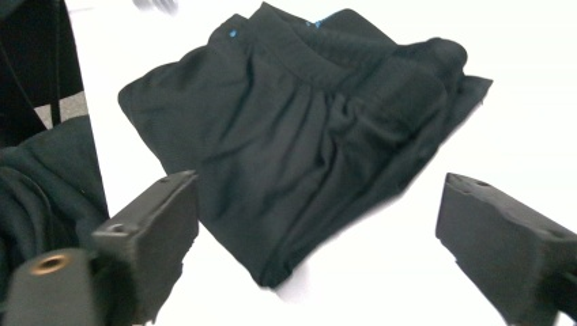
Looking at this photo, is pixel (378, 185) or pixel (276, 34) farther from where the picture was taken?
pixel (276, 34)
Pixel (467, 144) is how far from the camera? Roughly is fine.
roughly 17 cm
Which of pixel (410, 291) and pixel (545, 160) is at the greater distance from the camera?
pixel (545, 160)
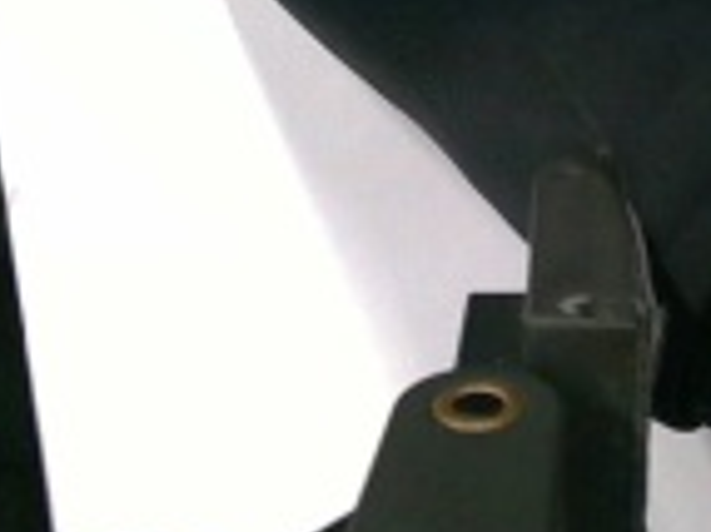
Looking at this photo, is pixel (131, 241) or pixel (549, 285) farther from where the picture was taken?
pixel (131, 241)
Pixel (37, 166) is how far from the camera? Roughly is fine.
roughly 20 cm
Which of pixel (96, 96) and pixel (614, 459) is at the greater distance from the camera?
pixel (96, 96)
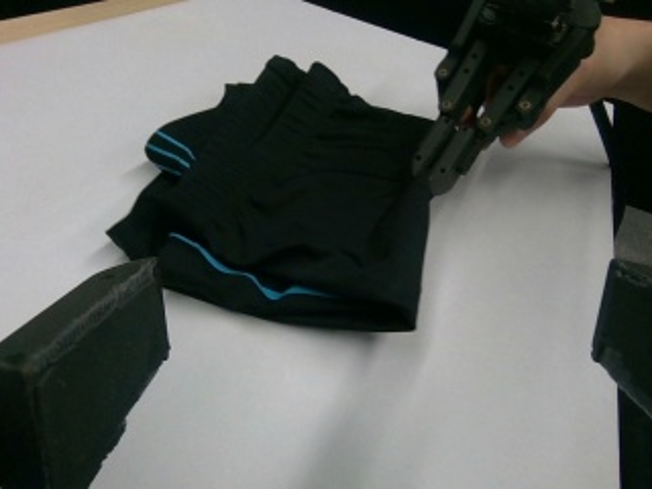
Looking at this photo, is pixel (628, 23) or pixel (553, 439) farther from where the picture was taken?
pixel (628, 23)
Pixel (508, 198) is how far from the camera? Roughly is fine.
roughly 33 cm
Which of pixel (253, 255) and pixel (422, 127) is at the greater distance from the camera?
pixel (422, 127)
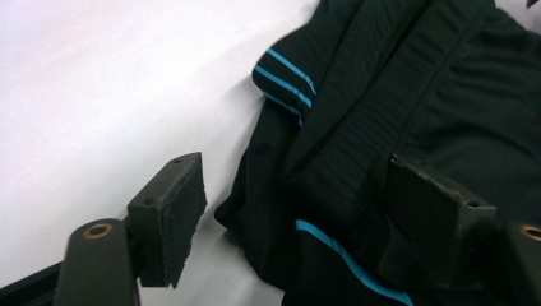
Looking at this photo, is pixel (514, 58) or pixel (435, 262) farther from where the picture was taken?
pixel (514, 58)
Pixel (525, 93) is how far from the camera? Roughly is fine.
roughly 15 cm
Which of pixel (148, 59) and pixel (255, 272) is at the greater distance from the camera?
pixel (148, 59)
